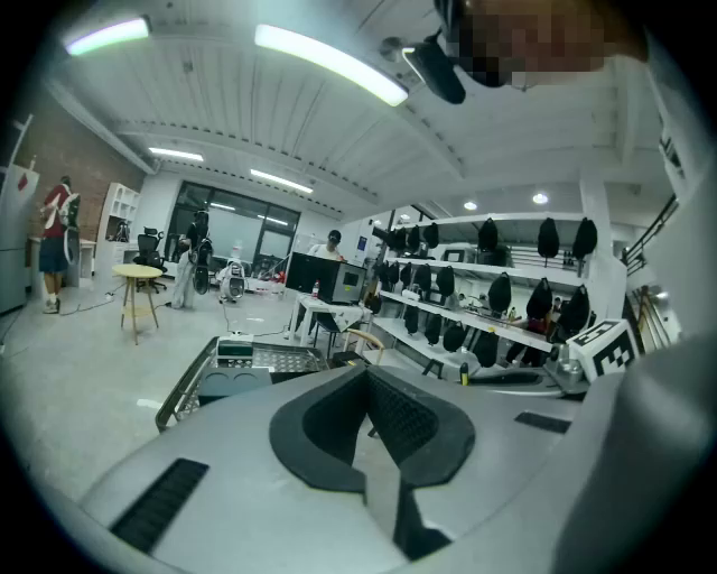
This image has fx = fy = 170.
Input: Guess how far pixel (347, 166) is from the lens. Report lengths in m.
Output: Approximately 2.529 metres
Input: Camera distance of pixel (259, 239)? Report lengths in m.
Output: Approximately 4.178 metres
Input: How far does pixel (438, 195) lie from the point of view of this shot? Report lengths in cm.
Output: Approximately 238.7 centimetres
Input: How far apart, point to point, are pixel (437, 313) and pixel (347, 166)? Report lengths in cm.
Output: Approximately 269.4 centimetres
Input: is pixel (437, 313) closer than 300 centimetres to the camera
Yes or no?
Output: Yes
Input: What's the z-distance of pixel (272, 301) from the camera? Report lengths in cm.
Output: Approximately 386.6 centimetres
